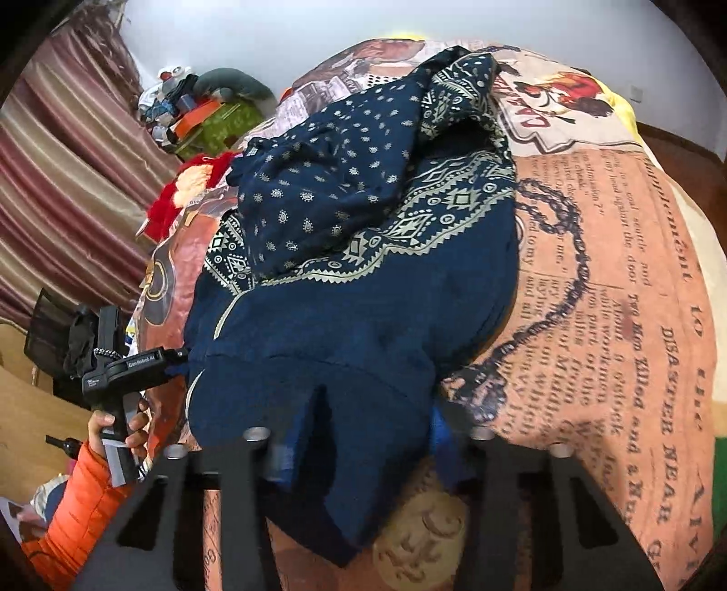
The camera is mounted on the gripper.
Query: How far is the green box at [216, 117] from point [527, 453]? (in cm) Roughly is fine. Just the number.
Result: 179
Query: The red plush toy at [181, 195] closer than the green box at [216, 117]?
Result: yes
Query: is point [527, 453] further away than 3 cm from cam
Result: yes
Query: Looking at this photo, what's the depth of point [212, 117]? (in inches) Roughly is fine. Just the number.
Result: 44
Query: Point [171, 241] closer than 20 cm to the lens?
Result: no
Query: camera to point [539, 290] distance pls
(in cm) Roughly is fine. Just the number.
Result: 15
